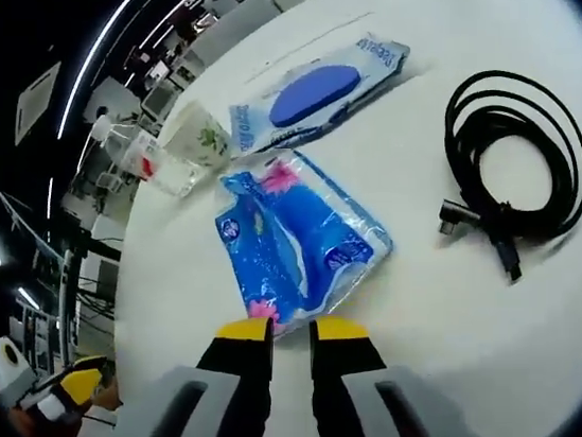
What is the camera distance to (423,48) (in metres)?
0.16

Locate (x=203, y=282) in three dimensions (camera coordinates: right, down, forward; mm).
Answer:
(-89, 66, 209)

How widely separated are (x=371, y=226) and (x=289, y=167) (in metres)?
0.08

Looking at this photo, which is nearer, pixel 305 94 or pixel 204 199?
pixel 305 94

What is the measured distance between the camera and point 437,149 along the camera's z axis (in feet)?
0.41

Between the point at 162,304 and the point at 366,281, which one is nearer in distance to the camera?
the point at 366,281

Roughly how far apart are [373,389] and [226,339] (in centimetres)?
5.7

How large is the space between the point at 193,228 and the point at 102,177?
177.24 inches

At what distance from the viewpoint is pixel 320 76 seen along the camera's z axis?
214 millimetres

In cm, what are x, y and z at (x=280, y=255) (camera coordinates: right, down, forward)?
(-0.7, 2.4, 14.6)

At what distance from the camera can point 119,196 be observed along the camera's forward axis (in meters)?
3.55

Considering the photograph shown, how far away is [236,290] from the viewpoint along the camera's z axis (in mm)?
179

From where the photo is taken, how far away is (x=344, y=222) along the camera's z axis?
0.440ft

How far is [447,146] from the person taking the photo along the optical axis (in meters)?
0.10

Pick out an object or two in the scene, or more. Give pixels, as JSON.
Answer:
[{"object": "coiled black cable", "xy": [514, 159]}]

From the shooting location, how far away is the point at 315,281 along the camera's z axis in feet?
0.41

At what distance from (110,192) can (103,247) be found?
14.419 feet

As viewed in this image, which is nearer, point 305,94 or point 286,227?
point 286,227
